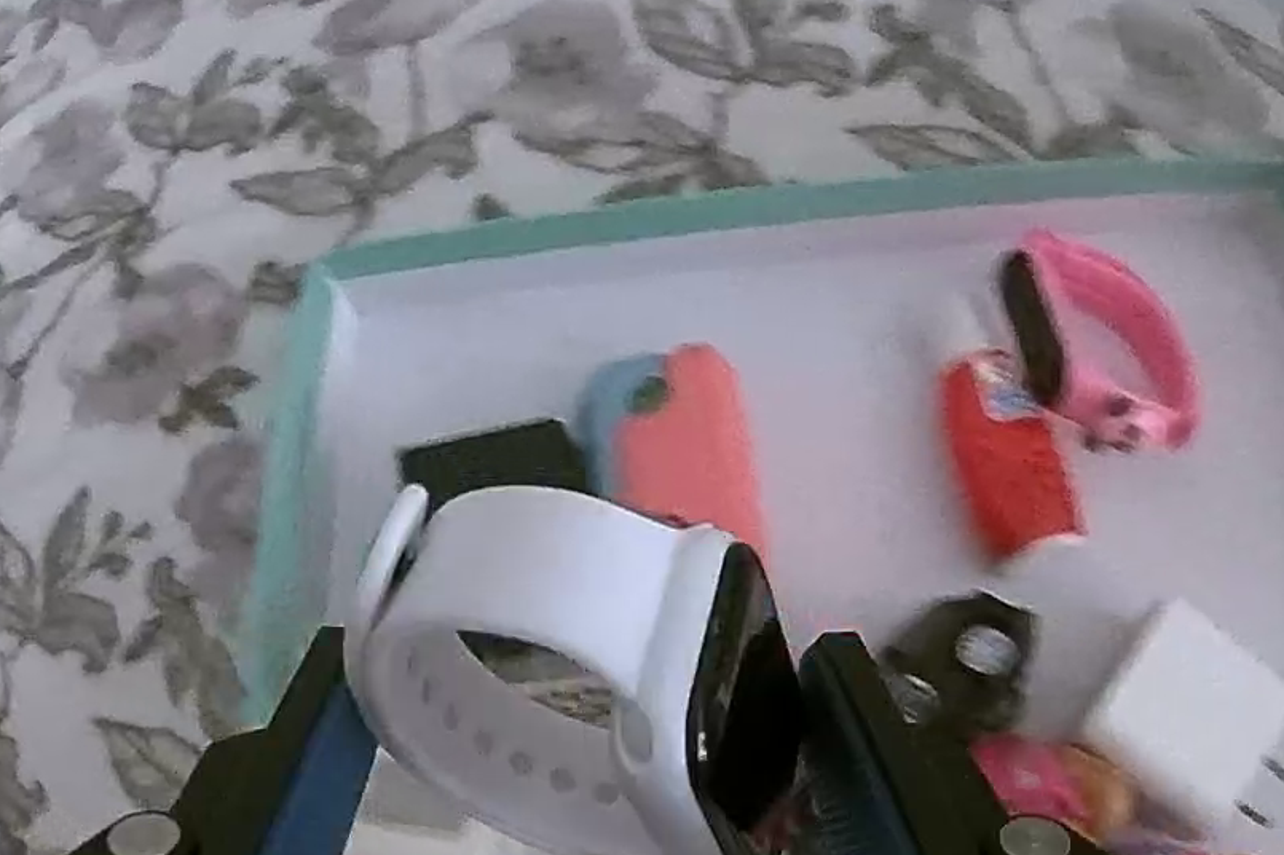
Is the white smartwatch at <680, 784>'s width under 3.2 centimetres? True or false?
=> False
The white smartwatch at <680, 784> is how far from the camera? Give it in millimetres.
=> ~88 millimetres
